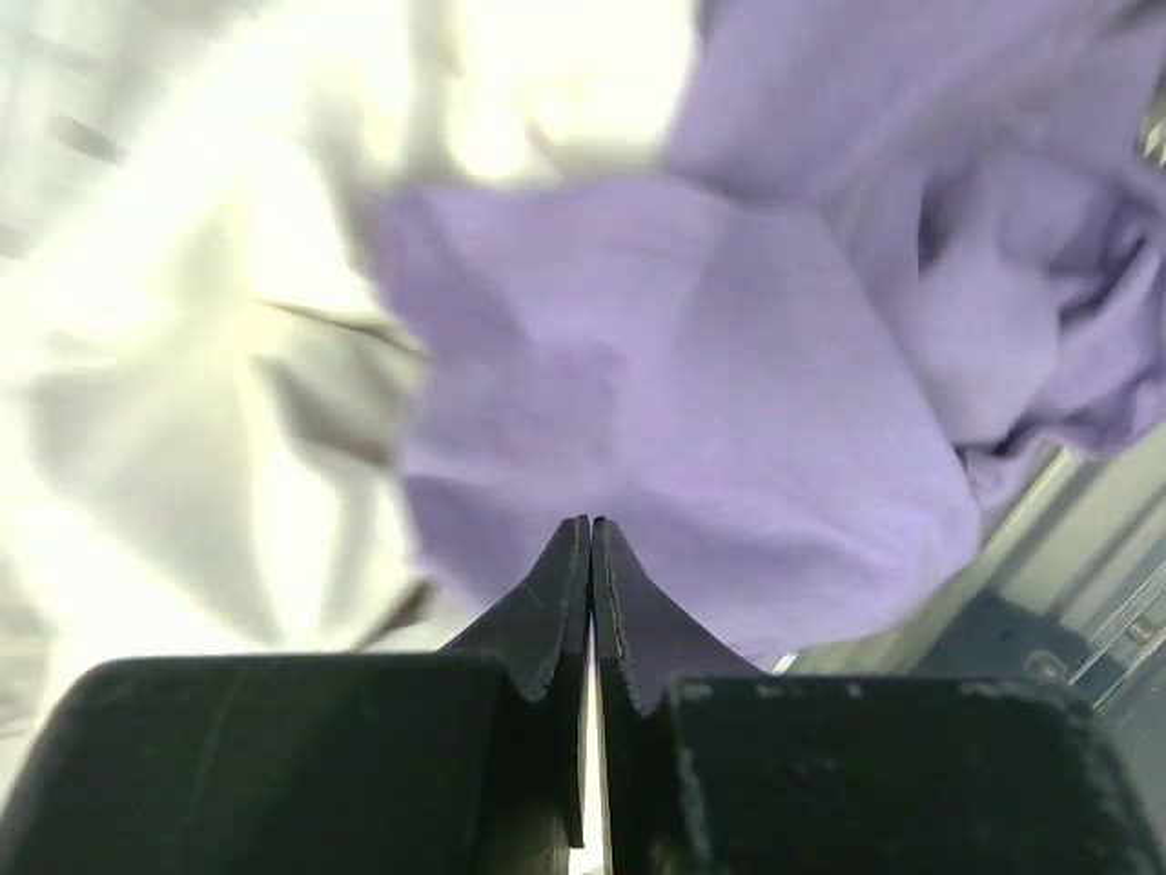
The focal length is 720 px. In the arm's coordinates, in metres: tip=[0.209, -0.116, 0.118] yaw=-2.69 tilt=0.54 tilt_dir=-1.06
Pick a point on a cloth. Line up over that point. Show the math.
Cloth: pixel (791, 350)
Where the gripper would land: (600, 442)
Error right in the image ≈ 0.048 m
Error up in the image ≈ 0.030 m
Image right, in the arm's axes = (cos(yaw), sin(yaw)) = (cos(-2.69), sin(-2.69)) = (-0.900, -0.436)
Image up, in the arm's axes = (-sin(yaw), cos(yaw)) = (0.436, -0.900)
Move = error right · image right + error up · image up = 0.048 · (-0.900, -0.436) + 0.030 · (0.436, -0.900) = (-0.030, -0.048) m
Target = tip + move = (0.209, -0.116) + (-0.030, -0.048) = (0.179, -0.164) m
Length of the move = √((-0.030)² + (-0.048)²) = 0.057 m
Lined up before moving (within 0.02 m)? 0.057 ≥ 0.02, so no
